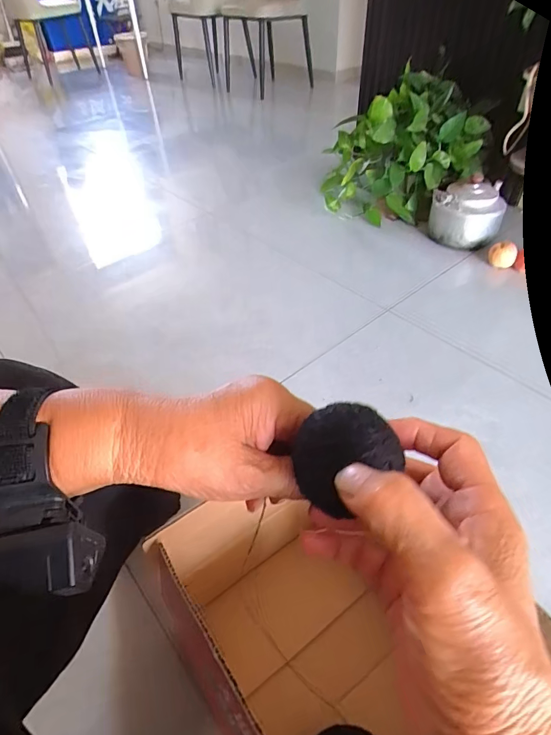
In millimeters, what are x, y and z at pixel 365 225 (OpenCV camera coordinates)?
(306, -482, 1404)

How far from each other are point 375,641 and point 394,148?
54.24 inches

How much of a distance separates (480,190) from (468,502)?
4.074 ft

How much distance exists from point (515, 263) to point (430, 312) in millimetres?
321

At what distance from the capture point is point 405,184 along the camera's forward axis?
1359mm

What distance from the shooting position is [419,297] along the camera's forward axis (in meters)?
1.10

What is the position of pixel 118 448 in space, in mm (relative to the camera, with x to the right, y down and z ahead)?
(-81, 42, 213)

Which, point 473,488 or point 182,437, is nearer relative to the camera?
point 473,488

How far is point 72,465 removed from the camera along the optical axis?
21.3cm

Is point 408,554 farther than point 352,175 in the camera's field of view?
No

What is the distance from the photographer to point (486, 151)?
1.39 metres

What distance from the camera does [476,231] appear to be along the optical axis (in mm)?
1190

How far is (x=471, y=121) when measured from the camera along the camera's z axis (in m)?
1.22

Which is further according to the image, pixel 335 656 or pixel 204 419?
pixel 335 656

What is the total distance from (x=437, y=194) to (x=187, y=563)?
3.932 ft

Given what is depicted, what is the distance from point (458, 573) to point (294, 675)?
0.50m

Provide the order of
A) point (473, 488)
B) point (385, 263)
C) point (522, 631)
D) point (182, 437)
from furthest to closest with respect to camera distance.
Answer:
point (385, 263), point (182, 437), point (473, 488), point (522, 631)

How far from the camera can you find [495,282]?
45.05 inches

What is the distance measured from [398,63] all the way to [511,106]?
20.09 inches

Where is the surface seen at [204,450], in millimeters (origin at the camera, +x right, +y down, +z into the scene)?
(-36, 42, 208)

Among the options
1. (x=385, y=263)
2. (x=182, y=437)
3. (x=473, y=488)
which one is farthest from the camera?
(x=385, y=263)

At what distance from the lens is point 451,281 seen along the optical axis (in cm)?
119.6

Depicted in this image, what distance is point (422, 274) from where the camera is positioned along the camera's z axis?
132.9cm
